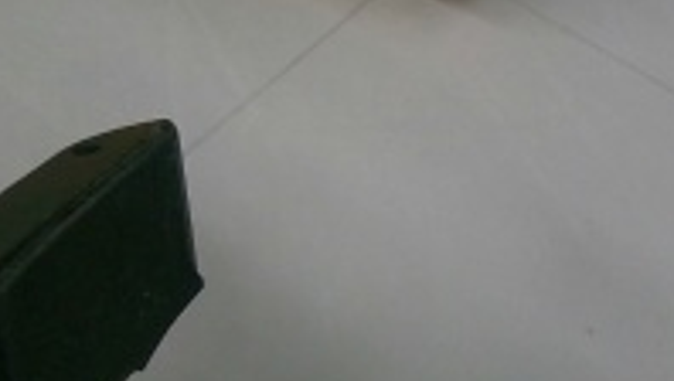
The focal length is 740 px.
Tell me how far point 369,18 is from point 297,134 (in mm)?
44

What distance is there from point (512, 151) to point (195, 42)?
0.074m

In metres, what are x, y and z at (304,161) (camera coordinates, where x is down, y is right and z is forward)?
(-0.006, -0.006, 0.154)

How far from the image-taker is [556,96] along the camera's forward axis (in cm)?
18.0

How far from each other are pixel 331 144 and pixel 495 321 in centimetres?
5.0

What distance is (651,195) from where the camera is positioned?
0.542 feet

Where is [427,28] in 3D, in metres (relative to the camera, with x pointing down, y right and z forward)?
(-0.041, 0.023, 0.187)

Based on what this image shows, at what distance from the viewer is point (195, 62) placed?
0.542 ft

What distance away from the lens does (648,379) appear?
0.136 metres

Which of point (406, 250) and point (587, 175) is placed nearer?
point (406, 250)

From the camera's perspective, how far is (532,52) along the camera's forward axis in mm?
189

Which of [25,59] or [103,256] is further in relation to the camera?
[25,59]

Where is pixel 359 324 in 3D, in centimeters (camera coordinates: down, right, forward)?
(2.3, 0.4, 13.4)

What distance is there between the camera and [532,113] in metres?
0.174

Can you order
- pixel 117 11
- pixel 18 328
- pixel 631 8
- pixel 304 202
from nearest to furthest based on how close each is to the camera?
pixel 18 328, pixel 304 202, pixel 117 11, pixel 631 8

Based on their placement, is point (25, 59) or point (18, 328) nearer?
point (18, 328)

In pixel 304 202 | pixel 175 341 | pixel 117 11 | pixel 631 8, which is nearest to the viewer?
pixel 175 341

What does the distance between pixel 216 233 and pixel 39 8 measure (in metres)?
0.066

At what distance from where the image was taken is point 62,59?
0.524 ft

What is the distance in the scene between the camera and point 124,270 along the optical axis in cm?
7.4

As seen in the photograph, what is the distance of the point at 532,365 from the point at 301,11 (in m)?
0.100

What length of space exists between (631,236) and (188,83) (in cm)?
10.1

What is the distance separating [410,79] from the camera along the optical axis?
17.4cm
